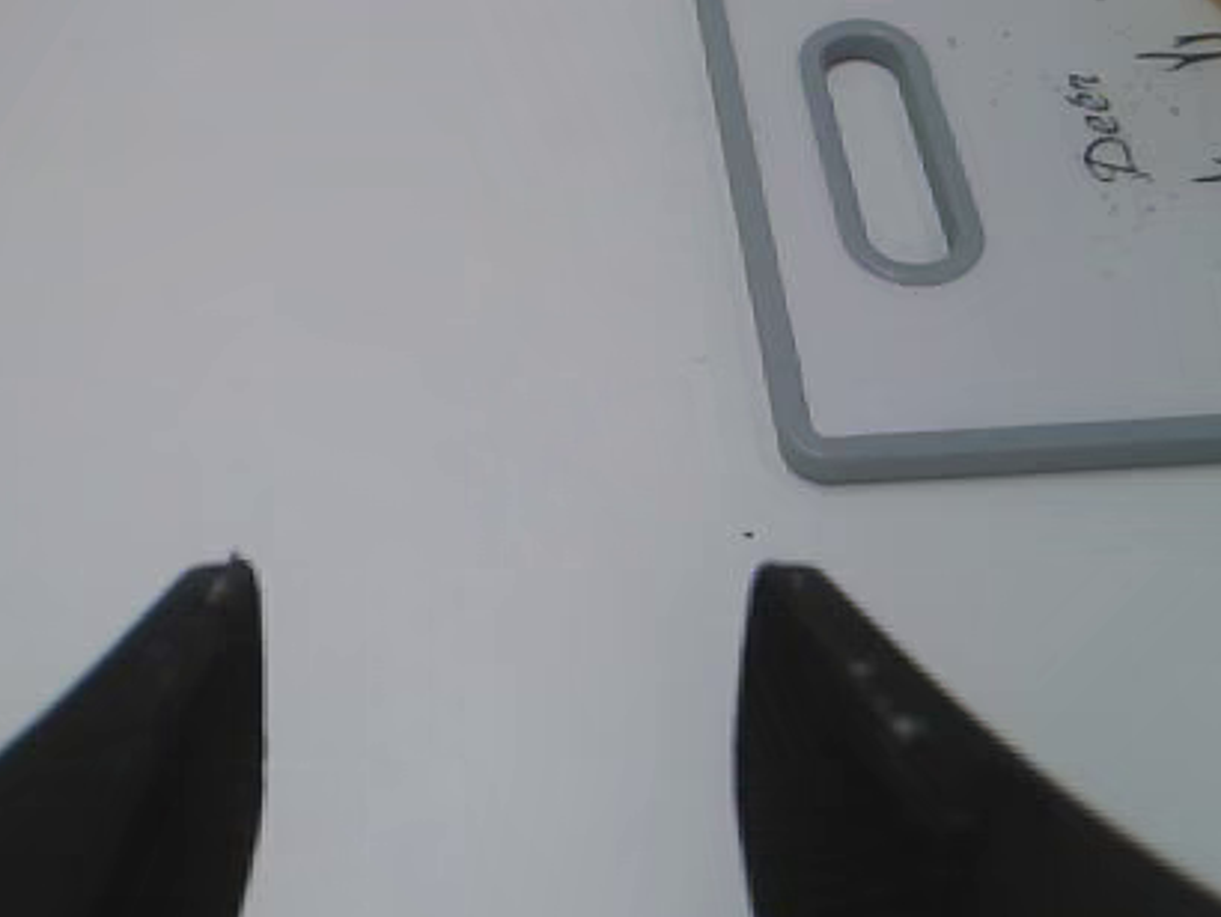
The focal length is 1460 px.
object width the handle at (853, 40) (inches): 1.6
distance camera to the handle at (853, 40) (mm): 481
